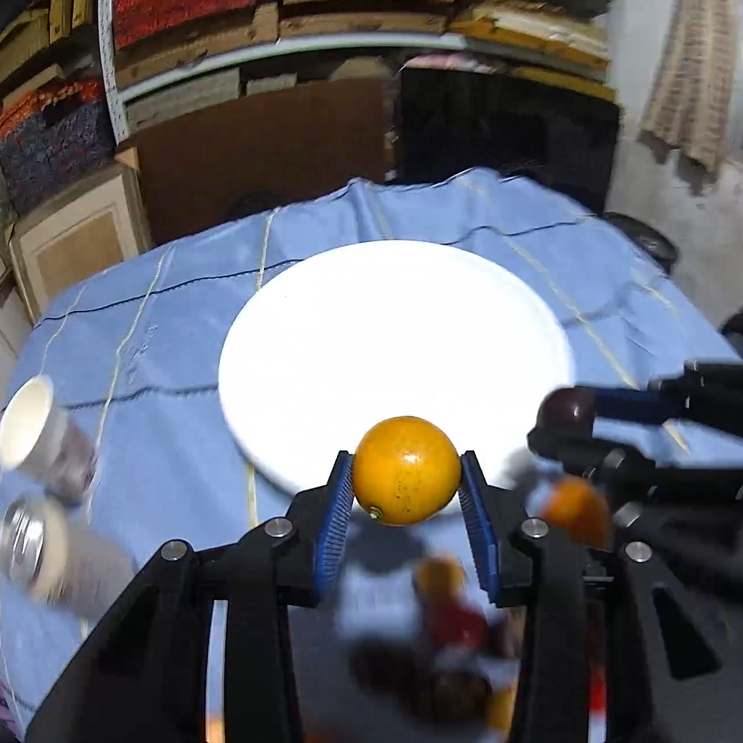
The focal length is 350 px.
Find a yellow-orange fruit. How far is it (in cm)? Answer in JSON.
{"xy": [405, 469], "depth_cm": 10.2}
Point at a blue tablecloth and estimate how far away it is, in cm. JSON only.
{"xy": [151, 340], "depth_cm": 29.2}
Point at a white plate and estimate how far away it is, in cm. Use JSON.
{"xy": [393, 340], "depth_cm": 28.7}
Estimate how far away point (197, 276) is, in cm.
35.8
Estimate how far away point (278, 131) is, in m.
0.86
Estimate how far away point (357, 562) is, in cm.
18.2
